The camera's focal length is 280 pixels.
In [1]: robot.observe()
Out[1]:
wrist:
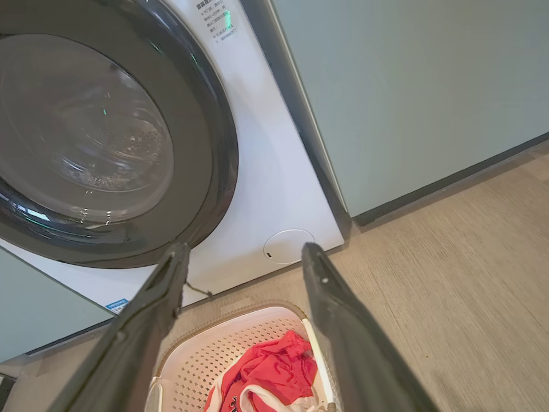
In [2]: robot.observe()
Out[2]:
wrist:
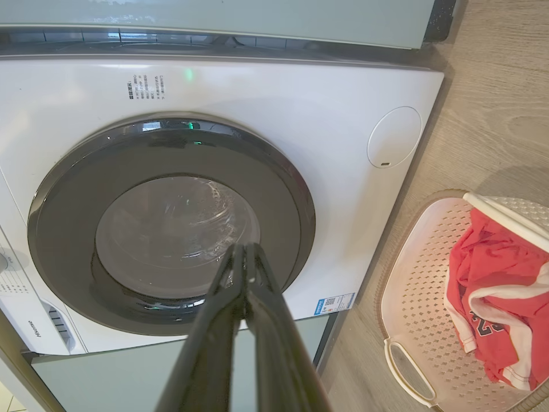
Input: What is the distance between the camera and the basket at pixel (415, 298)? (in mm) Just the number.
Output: 512
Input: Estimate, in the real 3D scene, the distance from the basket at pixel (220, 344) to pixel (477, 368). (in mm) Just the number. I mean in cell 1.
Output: 409
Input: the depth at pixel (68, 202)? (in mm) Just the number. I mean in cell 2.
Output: 379
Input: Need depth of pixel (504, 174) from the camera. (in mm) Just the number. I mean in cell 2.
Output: 448
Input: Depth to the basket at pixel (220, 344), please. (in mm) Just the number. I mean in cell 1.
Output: 521
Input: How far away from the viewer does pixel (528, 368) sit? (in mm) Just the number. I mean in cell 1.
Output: 414
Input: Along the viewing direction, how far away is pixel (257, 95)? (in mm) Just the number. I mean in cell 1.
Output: 402
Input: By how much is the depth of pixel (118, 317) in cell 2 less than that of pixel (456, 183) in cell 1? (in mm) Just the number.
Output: 148
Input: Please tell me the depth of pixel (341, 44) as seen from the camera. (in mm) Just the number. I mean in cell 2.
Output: 447
